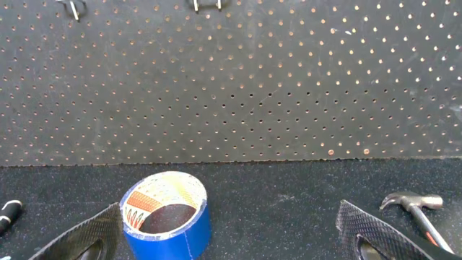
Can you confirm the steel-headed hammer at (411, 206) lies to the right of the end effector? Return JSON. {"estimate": true}
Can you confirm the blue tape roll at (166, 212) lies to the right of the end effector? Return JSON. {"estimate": false}
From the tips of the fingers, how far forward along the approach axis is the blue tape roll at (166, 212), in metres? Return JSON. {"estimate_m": 0.136}
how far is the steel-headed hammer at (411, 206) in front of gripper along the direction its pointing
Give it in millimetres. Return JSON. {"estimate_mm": 123}
